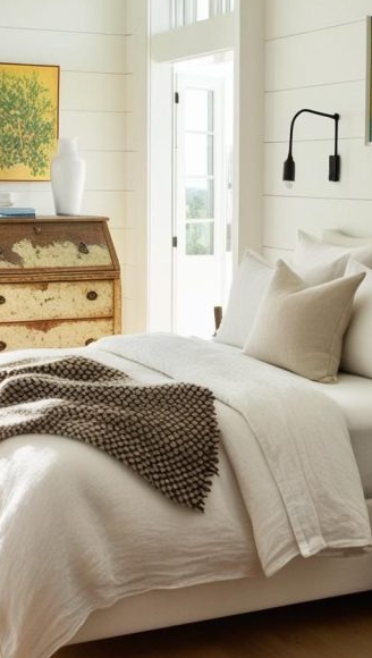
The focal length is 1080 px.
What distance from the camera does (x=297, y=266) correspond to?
4.16 m

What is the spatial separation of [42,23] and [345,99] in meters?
2.31

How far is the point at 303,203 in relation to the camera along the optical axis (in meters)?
4.86

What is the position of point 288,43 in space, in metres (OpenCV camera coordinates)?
(0.47, -1.31, 4.92)

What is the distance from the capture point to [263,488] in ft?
9.40

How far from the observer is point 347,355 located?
3.58m

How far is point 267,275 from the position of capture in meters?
4.08

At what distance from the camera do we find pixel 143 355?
12.0ft

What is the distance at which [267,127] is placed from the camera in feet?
16.8

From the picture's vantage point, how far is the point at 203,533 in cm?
279

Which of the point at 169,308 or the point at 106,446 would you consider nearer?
the point at 106,446

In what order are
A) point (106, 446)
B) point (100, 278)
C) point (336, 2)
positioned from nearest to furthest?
point (106, 446), point (336, 2), point (100, 278)

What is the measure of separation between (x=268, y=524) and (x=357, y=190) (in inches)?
80.5

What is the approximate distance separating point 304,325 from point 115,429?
92cm

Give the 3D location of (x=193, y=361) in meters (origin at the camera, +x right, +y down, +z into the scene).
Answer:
(0.02, 0.10, 3.50)

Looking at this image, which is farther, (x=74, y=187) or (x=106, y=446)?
(x=74, y=187)

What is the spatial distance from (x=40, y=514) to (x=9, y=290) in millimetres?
2955

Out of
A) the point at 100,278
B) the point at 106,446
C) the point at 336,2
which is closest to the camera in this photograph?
the point at 106,446

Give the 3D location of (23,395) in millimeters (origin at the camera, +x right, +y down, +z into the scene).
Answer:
(-474, 193, 3142)

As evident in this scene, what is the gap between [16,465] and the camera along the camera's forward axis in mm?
2780

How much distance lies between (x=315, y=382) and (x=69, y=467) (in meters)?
1.03

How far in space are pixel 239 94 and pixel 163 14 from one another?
1290 millimetres

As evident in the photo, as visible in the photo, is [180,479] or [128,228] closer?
[180,479]
